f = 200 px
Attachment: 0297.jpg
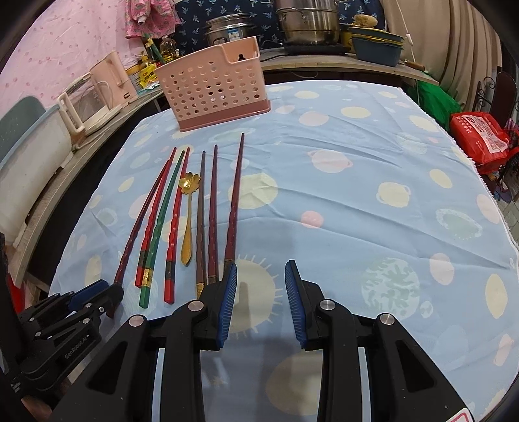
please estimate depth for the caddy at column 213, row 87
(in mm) About 285 mm
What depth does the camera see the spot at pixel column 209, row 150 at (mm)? About 278 mm
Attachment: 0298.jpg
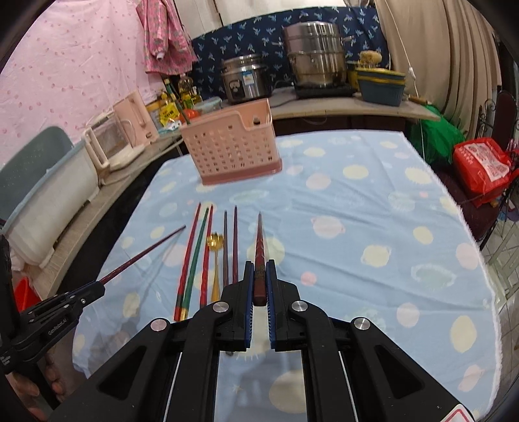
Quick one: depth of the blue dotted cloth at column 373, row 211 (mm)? About 273 mm
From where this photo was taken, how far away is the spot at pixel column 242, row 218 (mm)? About 334 mm
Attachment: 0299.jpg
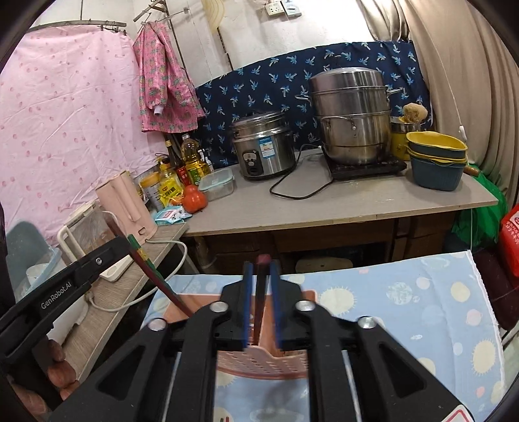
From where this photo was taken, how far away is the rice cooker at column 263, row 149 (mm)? About 733 mm
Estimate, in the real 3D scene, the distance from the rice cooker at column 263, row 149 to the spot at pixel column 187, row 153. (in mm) About 375 mm
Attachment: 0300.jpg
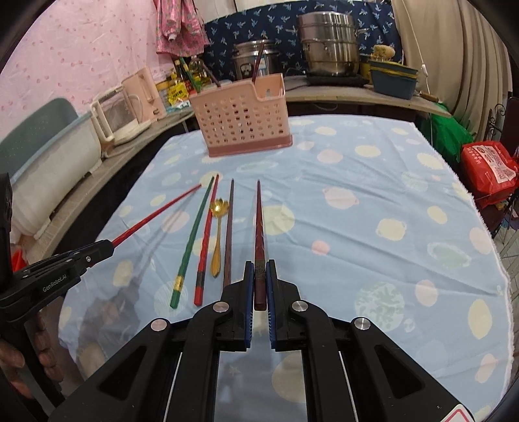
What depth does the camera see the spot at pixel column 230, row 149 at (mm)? About 409 mm
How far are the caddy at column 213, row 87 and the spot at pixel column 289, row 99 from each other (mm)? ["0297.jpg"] About 151 mm
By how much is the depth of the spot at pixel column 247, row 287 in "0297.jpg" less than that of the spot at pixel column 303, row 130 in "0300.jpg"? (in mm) 286 mm
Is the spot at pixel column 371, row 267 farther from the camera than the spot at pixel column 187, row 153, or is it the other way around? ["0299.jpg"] The spot at pixel column 187, row 153
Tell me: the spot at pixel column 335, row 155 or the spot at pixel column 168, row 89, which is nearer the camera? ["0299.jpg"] The spot at pixel column 335, row 155
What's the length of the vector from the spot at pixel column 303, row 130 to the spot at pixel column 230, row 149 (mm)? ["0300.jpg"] About 180 mm
